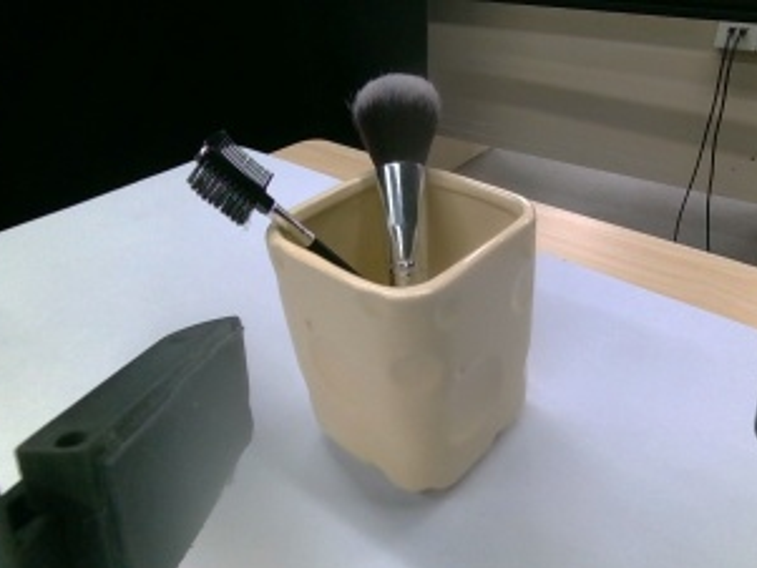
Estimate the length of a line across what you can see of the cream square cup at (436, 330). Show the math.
True size ≈ 9.4 cm
Edge pixels: (290, 330), (529, 330)
Apparent size = 529 - 290 = 239 px
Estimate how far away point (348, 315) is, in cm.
17.9
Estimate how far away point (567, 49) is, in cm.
137.5
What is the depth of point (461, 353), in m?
0.19
